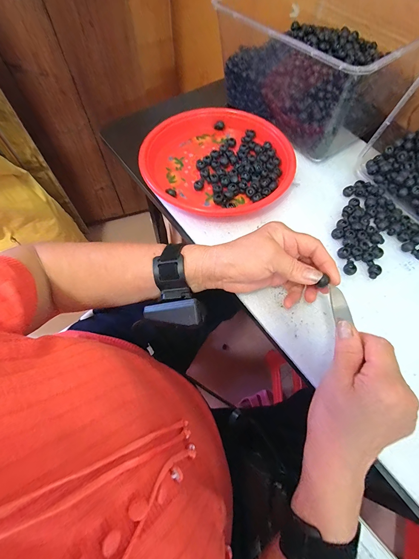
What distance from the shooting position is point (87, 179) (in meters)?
1.10

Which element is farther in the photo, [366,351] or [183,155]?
[183,155]

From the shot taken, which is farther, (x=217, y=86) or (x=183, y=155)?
(x=217, y=86)

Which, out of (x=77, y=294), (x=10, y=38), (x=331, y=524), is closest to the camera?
(x=331, y=524)

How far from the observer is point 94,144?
99.8 centimetres

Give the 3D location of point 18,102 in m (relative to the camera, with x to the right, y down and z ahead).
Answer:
(-0.616, -0.571, 0.854)

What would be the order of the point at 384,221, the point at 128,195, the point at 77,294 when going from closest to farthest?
the point at 77,294 → the point at 384,221 → the point at 128,195

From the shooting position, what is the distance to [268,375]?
95.9 centimetres

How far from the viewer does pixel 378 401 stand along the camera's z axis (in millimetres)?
203

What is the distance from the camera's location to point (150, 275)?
11.92 inches

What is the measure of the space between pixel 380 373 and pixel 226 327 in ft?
2.83

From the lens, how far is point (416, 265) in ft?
1.18

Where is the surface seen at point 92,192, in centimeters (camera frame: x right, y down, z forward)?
(-50.9, -37.8, 114.7)

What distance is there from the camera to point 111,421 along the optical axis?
0.20 metres

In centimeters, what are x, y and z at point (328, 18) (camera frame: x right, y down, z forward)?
(24.8, -54.2, 54.9)

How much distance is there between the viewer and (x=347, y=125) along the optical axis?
1.380 feet

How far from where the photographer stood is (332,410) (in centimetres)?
21.7

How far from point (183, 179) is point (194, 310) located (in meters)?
0.23

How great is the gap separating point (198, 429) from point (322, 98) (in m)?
0.54

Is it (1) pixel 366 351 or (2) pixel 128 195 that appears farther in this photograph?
(2) pixel 128 195

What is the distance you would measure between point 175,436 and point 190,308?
0.12 meters

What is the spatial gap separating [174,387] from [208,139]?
0.41 metres

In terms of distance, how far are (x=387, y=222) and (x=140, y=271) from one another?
35.3cm
